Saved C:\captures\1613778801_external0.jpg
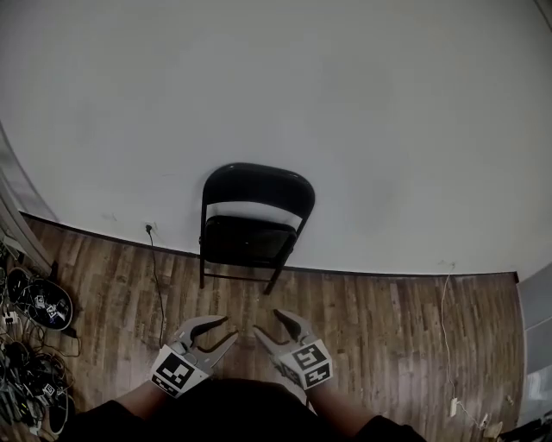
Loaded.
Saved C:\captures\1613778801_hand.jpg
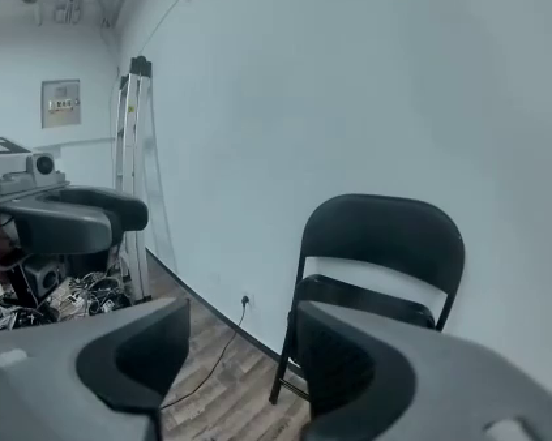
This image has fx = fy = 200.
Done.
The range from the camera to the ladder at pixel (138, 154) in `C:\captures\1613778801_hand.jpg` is 1.261 metres.
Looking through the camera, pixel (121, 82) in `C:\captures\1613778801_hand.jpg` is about 1.195 metres away.
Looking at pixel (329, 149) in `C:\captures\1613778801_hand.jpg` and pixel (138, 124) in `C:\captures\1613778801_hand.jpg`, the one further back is pixel (138, 124) in `C:\captures\1613778801_hand.jpg`.
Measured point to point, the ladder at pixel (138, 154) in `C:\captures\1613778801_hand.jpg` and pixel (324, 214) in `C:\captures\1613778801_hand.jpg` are 1.461 metres apart.
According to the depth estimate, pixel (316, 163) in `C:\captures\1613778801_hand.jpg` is 0.617 metres from the camera.
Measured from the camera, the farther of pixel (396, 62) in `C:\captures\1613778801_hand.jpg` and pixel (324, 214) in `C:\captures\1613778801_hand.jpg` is pixel (324, 214) in `C:\captures\1613778801_hand.jpg`.
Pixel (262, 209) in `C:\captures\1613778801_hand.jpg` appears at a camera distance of 0.803 metres.
